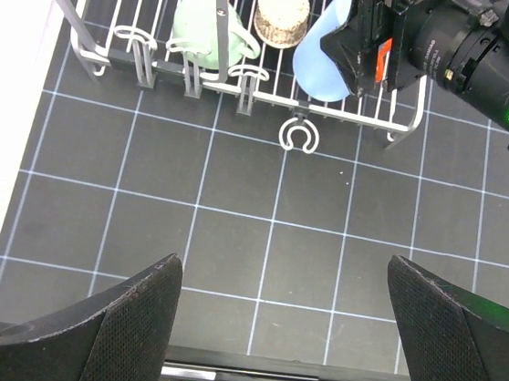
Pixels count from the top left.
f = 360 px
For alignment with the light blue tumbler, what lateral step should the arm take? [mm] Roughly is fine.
right 36
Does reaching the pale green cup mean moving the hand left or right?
left
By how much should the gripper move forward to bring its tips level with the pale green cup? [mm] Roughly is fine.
349
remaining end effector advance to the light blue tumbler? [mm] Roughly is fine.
296
